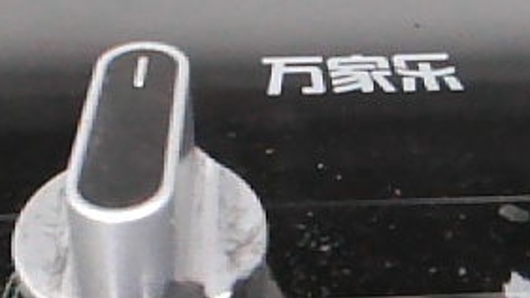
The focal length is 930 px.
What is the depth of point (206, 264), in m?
0.15
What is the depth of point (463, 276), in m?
0.17
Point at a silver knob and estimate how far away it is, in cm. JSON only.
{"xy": [142, 214], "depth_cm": 12.8}
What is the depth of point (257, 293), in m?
0.10
